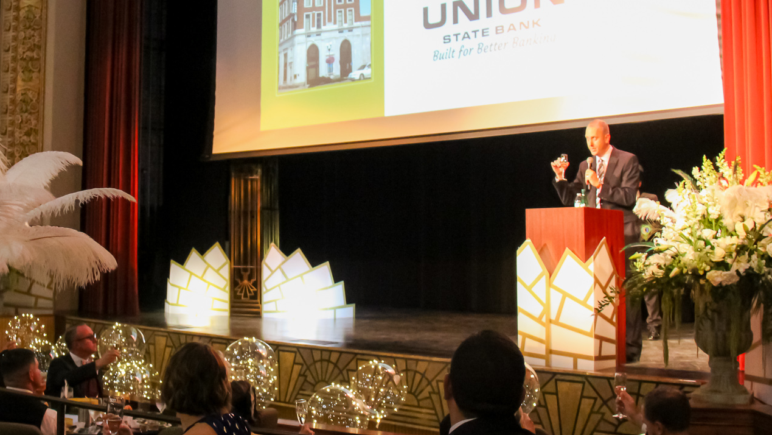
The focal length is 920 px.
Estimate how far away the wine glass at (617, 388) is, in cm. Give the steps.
Endpoints: (619, 371), (619, 424)
True span ≈ 26.4 cm
Span in pixels = 424 − 371 = 53 px
Depth = focal length × true span / span in pixels = 920 × 26.4 / 53 = 458.3 cm
